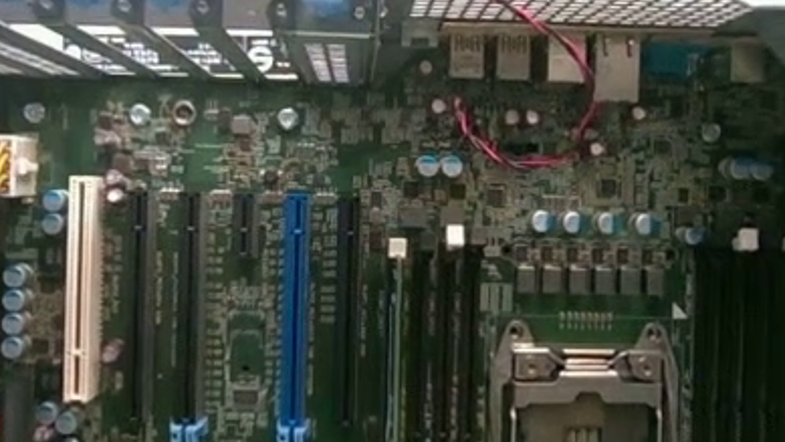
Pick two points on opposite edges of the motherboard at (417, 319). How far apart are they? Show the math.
Actual span ≈ 27.6 cm
Edges: (2, 352), (692, 298)
Span in pixels = √((692 - 2)² + (352 - 298)²) = 692 px
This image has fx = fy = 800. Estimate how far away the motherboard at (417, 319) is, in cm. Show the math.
Distance from the camera = focal length × actual span / span in pixels = 800 × 27.6 / 692 = 31.9 cm
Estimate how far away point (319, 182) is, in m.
0.321
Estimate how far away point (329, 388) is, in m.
0.319
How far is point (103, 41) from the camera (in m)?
0.239
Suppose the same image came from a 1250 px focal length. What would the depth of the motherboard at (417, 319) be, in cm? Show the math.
Distance from the camera = focal length × actual span / span in pixels = 1250 × 27.6 / 692 = 49.9 cm
